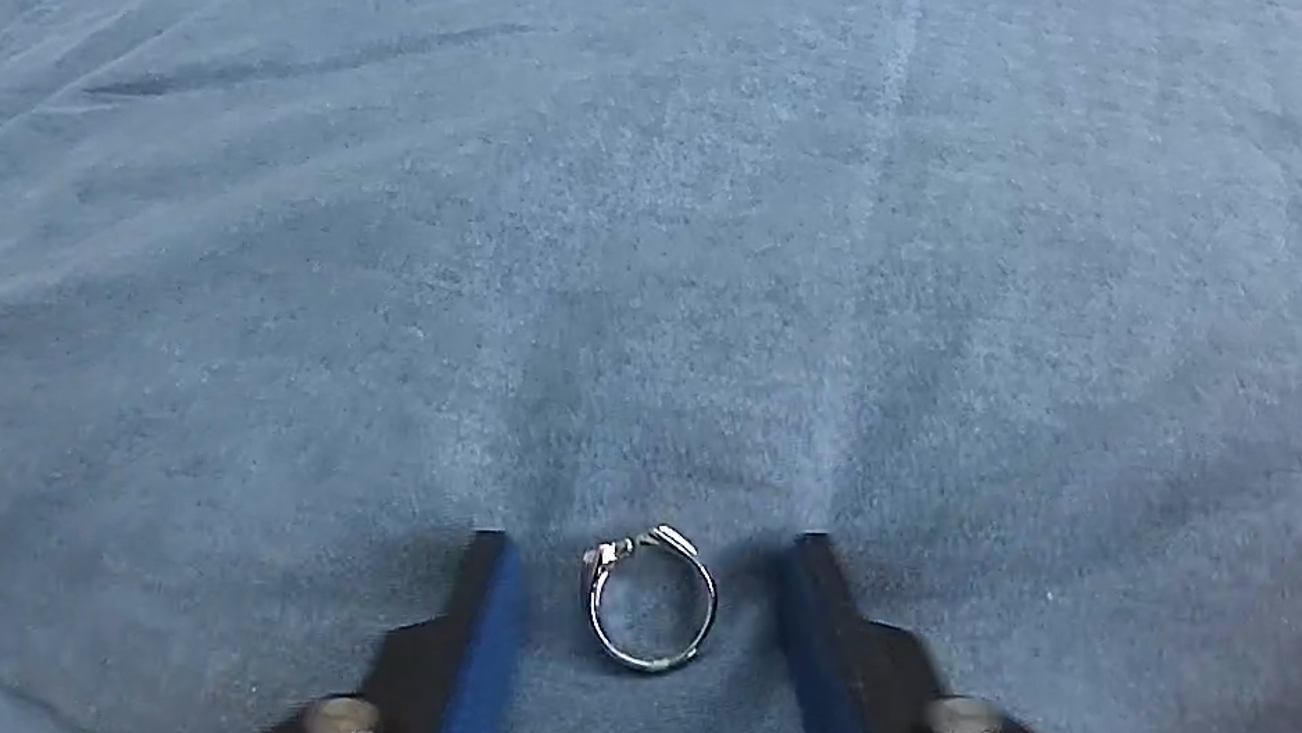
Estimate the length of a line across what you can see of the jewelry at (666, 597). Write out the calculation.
Real size ≈ 1.8 cm
Opposite edges: (589, 621), (714, 583)
Apparent size = √((714 - 589)² + (621 - 583)²) = 131 px
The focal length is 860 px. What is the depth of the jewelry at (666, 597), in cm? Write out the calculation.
Distance = focal length · real size / apparent size = 860 · 1.8 / 131 = 11.8 cm
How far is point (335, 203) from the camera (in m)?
0.167
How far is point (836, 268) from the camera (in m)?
0.141
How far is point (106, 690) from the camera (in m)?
0.114
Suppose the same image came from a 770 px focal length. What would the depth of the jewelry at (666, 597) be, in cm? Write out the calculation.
Distance = focal length · real size / apparent size = 770 · 1.8 / 131 = 10.6 cm
